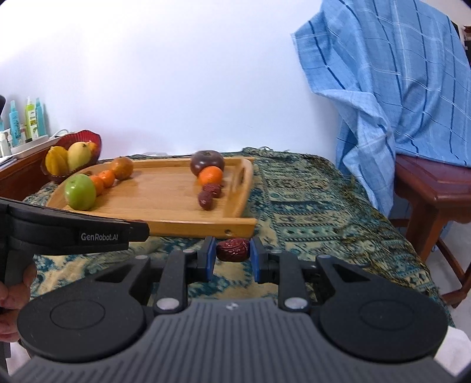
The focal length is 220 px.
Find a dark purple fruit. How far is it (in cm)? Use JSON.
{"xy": [203, 158], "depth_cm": 38.5}
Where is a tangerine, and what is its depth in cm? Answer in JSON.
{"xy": [211, 174], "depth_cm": 34.5}
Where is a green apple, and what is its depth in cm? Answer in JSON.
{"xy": [79, 193], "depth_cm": 27.7}
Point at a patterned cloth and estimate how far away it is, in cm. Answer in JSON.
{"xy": [309, 211], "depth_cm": 30.1}
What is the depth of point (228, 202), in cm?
30.8
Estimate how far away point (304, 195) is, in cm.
35.2
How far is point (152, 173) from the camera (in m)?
0.44
